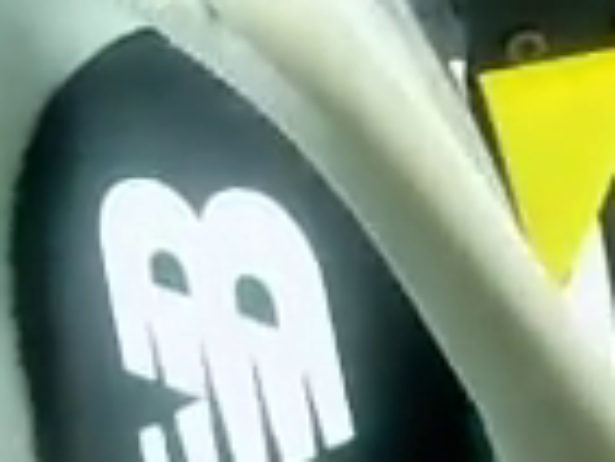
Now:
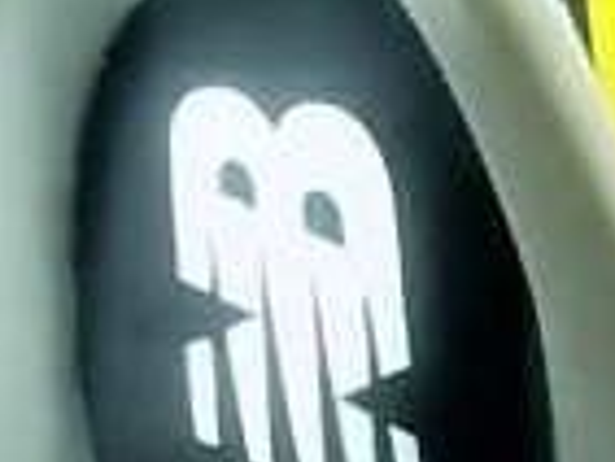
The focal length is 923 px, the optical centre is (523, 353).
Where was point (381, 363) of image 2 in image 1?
[327, 437]
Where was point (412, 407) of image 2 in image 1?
out of view
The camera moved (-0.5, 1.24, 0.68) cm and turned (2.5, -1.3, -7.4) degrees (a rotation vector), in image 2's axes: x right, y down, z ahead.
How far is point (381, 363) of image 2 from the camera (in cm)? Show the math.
Match in image 1: (327, 437)
Lens distortion: small
Corrected for the turn = (327, 437) rotated by (-2.5, 1.3, 7.4) degrees = (336, 453)
Parallax in y = 453 - 363 = 90 px
Pixels from centre = 453 - 353 = 100 px
Depth = (focal length × move down - pixels from centre × move ahead) / parallax = (923 × 1.24 - 100 × 0.68) / 90 = (1144.52 - 68) / 90 = 1076.52 / 90 = 12.0 cm
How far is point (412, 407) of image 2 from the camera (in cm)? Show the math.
Match in image 1: out of view, so can't triangulate
Estimated depth ≈ 12.4 cm
